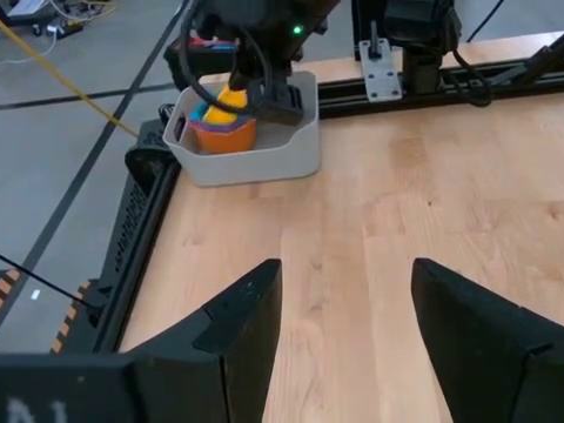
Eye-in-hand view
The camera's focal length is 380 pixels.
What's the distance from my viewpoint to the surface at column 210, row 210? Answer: About 49.6 centimeters
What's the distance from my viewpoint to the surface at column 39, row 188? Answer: About 203.5 centimeters
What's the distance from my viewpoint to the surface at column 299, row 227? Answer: About 44.8 centimeters
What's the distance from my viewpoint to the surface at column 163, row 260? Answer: About 45.6 centimeters
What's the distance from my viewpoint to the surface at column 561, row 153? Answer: About 43.8 centimeters
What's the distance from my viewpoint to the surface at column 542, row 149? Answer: About 44.8 centimeters
